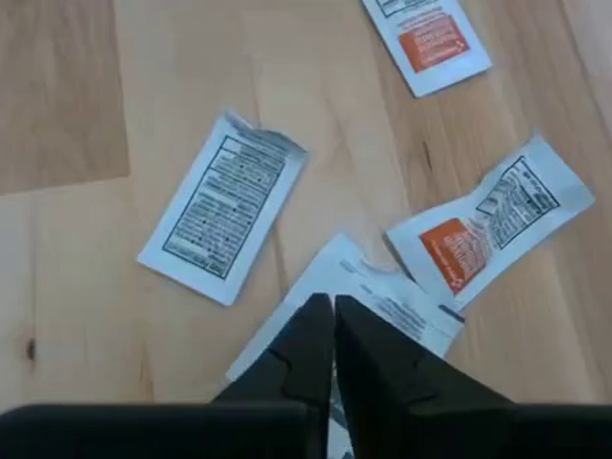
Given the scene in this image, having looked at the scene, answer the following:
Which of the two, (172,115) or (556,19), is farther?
(556,19)

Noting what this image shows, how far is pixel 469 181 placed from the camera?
149mm

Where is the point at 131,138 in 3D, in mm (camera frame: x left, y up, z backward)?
(57, 30, -142)

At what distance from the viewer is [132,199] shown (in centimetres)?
13.7

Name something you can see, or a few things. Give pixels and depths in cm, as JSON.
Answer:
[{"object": "printed packet", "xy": [225, 206], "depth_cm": 13.9}, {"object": "white packet", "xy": [378, 296], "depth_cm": 13.7}]

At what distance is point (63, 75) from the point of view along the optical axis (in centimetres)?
14.4

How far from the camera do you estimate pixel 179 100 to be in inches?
5.76

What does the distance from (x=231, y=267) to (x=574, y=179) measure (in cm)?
11.8

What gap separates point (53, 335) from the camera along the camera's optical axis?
0.126m

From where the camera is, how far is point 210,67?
150mm

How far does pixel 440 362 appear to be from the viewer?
7.0 cm

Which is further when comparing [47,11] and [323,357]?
[47,11]

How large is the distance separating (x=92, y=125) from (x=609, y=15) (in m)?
0.192

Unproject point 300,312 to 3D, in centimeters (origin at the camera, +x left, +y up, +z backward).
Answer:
(0.1, -1.8, -9.4)

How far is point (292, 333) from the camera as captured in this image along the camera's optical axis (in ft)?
0.269

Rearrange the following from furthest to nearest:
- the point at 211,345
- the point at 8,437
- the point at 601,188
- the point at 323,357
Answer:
1. the point at 601,188
2. the point at 211,345
3. the point at 323,357
4. the point at 8,437

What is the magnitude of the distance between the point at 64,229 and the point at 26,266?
0.015 m
